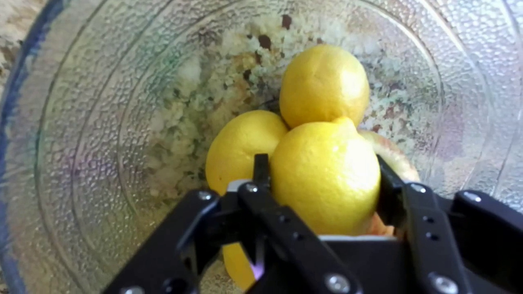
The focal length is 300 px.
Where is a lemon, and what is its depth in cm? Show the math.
Location: (324, 88)
Endpoints: (281, 87), (369, 84)
Apparent size = sqrt((369 - 281)^2 + (87 - 84)^2) = 88 px
Physical size: about 5.3 cm
Depth = focal length * physical size / apparent size = 300 * 5.3 / 88 = 18.1 cm
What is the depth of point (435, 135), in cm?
27.8
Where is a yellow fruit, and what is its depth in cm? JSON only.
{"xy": [236, 265], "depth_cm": 19.0}
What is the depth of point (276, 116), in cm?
19.6
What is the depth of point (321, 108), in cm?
17.0
